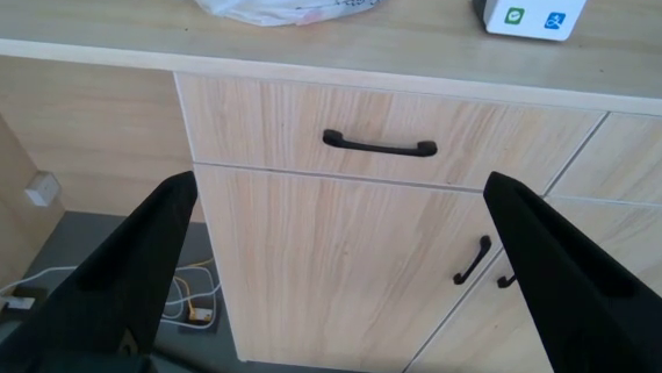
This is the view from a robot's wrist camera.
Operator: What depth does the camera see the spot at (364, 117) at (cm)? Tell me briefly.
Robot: Its depth is about 40 cm.
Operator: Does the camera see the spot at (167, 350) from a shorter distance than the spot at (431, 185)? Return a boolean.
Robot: false
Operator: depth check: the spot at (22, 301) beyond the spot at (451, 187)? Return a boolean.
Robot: true
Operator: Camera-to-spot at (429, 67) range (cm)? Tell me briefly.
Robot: 39 cm or so.
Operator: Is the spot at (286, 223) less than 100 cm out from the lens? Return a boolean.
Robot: true
